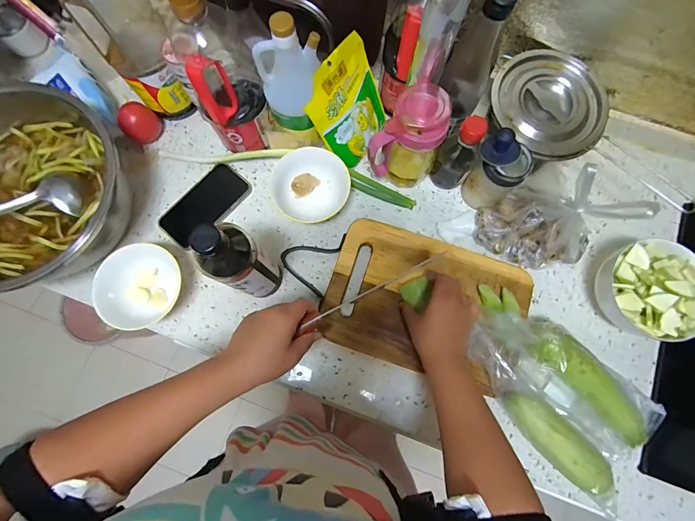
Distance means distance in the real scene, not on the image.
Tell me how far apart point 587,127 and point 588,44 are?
0.121m

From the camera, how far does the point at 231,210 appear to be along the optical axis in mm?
551

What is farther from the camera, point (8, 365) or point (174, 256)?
point (8, 365)

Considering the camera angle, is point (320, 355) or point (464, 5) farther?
point (320, 355)

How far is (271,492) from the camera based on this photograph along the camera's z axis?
0.248 meters

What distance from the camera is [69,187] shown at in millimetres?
505

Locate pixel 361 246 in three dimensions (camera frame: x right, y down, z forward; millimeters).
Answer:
(22, -22, 530)

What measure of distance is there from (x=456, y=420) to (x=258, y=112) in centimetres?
47.9

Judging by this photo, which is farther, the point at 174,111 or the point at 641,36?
the point at 174,111

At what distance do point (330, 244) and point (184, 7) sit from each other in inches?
13.49

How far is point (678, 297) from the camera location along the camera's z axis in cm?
44.0

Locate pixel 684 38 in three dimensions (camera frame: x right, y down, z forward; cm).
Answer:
(44.0, -28.9, 43.1)

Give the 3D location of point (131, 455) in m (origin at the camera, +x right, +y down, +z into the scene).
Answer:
(-0.187, 0.169, 0.287)

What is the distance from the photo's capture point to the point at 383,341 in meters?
0.507

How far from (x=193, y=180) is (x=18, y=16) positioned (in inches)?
16.73

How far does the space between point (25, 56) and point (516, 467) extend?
0.978 meters

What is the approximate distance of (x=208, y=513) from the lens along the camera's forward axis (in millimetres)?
208

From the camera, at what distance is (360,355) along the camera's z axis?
51.4 centimetres

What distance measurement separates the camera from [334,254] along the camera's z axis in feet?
1.780

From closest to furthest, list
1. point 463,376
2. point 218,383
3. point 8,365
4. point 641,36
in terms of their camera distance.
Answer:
point 218,383 → point 463,376 → point 641,36 → point 8,365

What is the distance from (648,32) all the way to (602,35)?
52 mm

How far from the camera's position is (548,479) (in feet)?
1.567

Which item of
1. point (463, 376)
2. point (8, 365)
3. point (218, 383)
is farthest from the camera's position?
point (8, 365)
